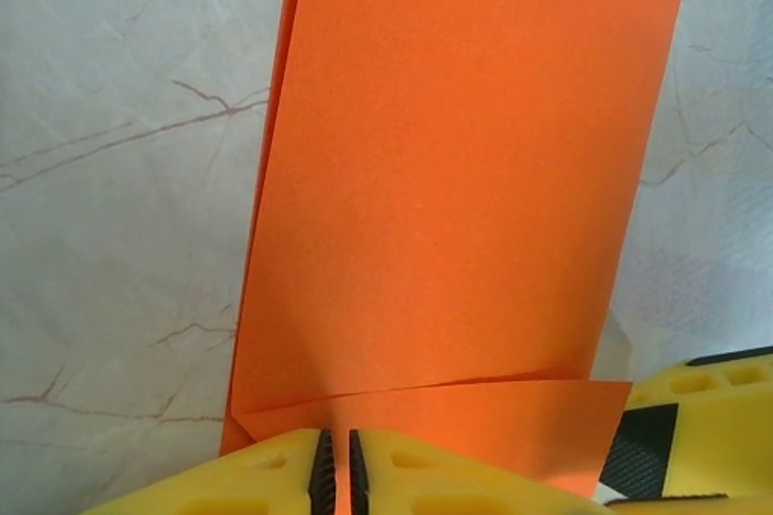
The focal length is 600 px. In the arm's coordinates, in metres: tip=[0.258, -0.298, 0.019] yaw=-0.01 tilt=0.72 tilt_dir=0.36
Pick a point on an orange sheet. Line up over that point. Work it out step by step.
Orange sheet: pixel (479, 18)
Where the gripper would land: (331, 453)
Offset right in the image ~ 0.029 m
Offset up in the image ~ 0.067 m
Image right, in the arm's axes = (cos(yaw), sin(yaw)) = (cos(-0.01), sin(-0.01)) = (1.000, -0.010)
Image up, in the arm's axes = (-sin(yaw), cos(yaw)) = (0.010, 1.000)
Move = offset right * image right + offset up * image up = 0.029 * (1.000, -0.010) + 0.067 * (0.010, 1.000) = (0.030, 0.067) m
Goal = tip + move = (0.258, -0.298) + (0.030, 0.067) = (0.288, -0.231) m
Length of the move = sqrt(0.030**2 + 0.067**2) = 0.073 m
Lined up already (within 0.02 m)? 0.073 >= 0.02, so no
